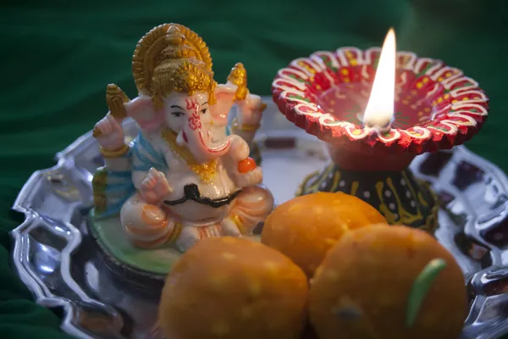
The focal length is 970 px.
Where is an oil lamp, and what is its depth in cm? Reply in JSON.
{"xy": [380, 121], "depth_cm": 35.3}
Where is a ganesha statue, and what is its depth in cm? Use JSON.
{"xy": [181, 147], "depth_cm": 35.7}
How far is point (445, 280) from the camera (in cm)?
27.9
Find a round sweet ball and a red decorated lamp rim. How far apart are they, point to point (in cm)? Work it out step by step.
Round sweet ball: at (315, 225), depth ≈ 30.3 cm
Red decorated lamp rim: at (360, 137), depth ≈ 34.7 cm
Offset in the image plane ≈ 3.5 cm
Depth offset = 34.7 − 30.3 = 4.4 cm
Total distance = √(offset in the image plane² + depth offset²) = √(3.5² + 4.4²) = 5.6 cm
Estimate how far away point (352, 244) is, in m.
0.28
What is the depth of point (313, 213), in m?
0.31
